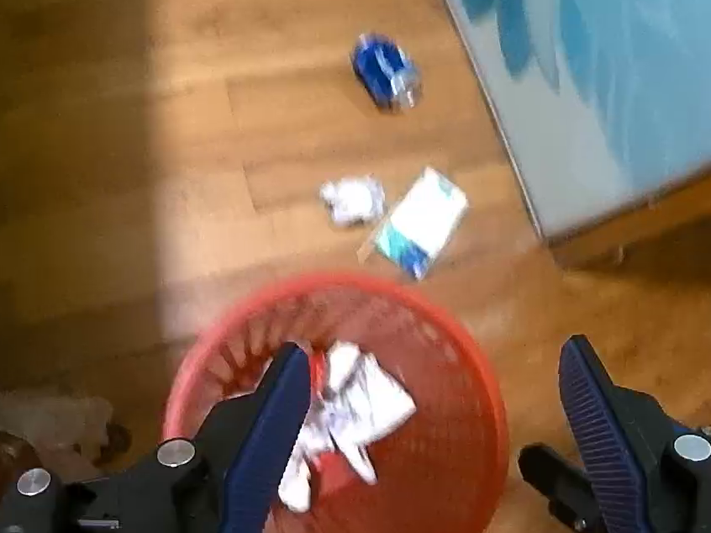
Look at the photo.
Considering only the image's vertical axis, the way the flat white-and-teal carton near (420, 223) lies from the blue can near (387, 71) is down.
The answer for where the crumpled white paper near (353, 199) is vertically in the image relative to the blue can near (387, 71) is down.
